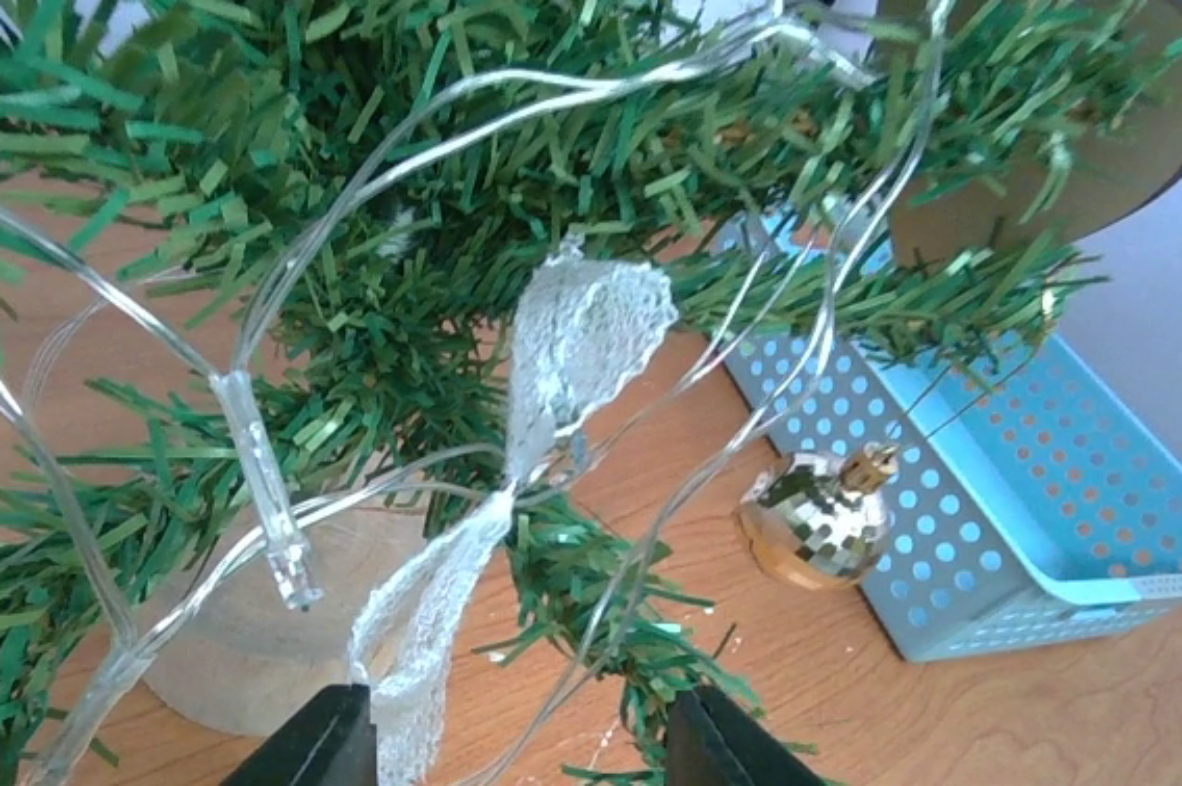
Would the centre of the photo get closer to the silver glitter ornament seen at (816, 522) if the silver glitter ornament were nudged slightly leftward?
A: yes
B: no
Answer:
A
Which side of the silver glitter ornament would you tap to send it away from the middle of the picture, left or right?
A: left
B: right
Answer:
A
